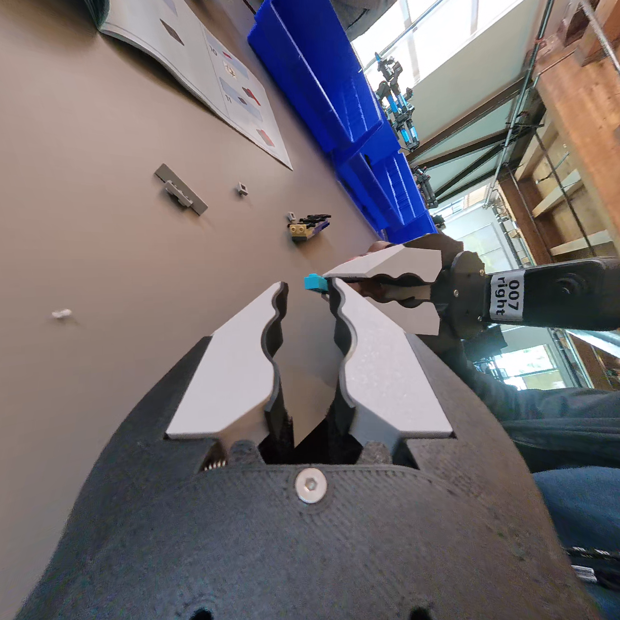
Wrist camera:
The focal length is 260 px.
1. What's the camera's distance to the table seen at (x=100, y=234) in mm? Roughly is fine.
115
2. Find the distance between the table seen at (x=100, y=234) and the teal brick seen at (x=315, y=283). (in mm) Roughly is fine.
102
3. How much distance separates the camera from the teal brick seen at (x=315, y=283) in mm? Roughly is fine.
145
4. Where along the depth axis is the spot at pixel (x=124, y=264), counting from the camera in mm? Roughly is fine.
119
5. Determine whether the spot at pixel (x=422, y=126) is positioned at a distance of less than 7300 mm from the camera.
yes
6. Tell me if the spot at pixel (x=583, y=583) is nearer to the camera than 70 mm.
no
